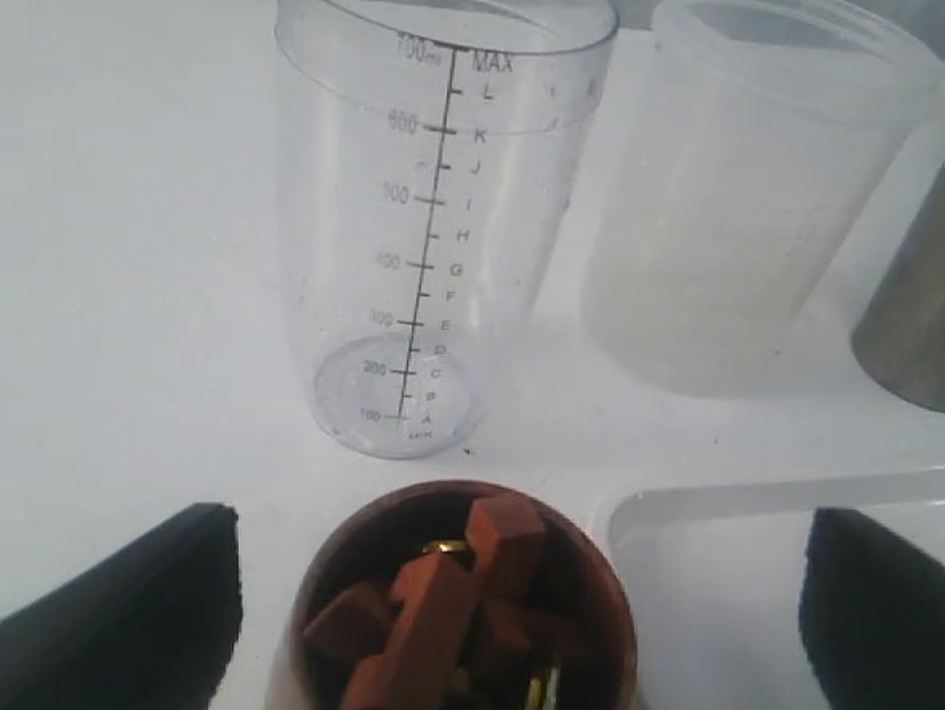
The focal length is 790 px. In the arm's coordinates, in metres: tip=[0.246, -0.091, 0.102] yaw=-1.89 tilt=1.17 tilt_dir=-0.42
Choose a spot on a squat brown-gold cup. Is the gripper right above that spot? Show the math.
Squat brown-gold cup: pixel (465, 630)
Where the gripper would land: (470, 659)
Error right in the picture ≈ -0.001 m
Error up in the picture ≈ 0.005 m
Picture right, in the arm's axes = (cos(yaw), sin(yaw)) = (cos(-1.89), sin(-1.89)) = (-0.314, -0.949)
Picture up, in the arm's axes = (-sin(yaw), cos(yaw)) = (0.949, -0.314)
Move = error right × picture right + error up × picture up = -0.001 × (-0.314, -0.949) + 0.005 × (0.949, -0.314) = (0.005, -0.001) m
New position = tip + move = (0.246, -0.091) + (0.005, -0.001) = (0.251, -0.092) m
Distance to move = √(0.005² + (-0.001)²) = 0.005 m
Lined up (within 0.02 m)? 0.005 < 0.02, so yes
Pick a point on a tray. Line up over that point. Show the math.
Tray: pixel (721, 630)
Where the gripper would land: (470, 659)
Error right in the picture ≈ 0.094 m
Error up in the picture ≈ 0.051 m
Picture right, in the arm's axes = (cos(yaw), sin(yaw)) = (cos(-1.89), sin(-1.89)) = (-0.314, -0.949)
Picture up, in the arm's axes = (-sin(yaw), cos(yaw)) = (0.949, -0.314)
Move = error right × picture right + error up × picture up = 0.094 × (-0.314, -0.949) + 0.051 × (0.949, -0.314) = (0.019, -0.105) m
New position = tip + move = (0.246, -0.091) + (0.019, -0.105) = (0.265, -0.196) m
Distance to move = √(0.019² + (-0.105)²) = 0.107 m
Already lined up (within 0.02 m)? 0.107 ≥ 0.02, so no
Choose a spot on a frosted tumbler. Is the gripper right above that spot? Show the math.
Frosted tumbler: pixel (753, 197)
Where the gripper would land: (470, 659)
Error right in the picture ≈ 0.090 m
Error up in the picture ≈ 0.161 m
Picture right, in the arm's axes = (cos(yaw), sin(yaw)) = (cos(-1.89), sin(-1.89)) = (-0.314, -0.949)
Picture up, in the arm's axes = (-sin(yaw), cos(yaw)) = (0.949, -0.314)
Move = error right × picture right + error up × picture up = 0.090 × (-0.314, -0.949) + 0.161 × (0.949, -0.314) = (0.125, -0.136) m
New position = tip + move = (0.246, -0.091) + (0.125, -0.136) = (0.371, -0.227) m
Distance to move = √(0.125² + (-0.136)²) = 0.185 m
Lined up (within 0.02 m)? 0.185 ≥ 0.02, so no
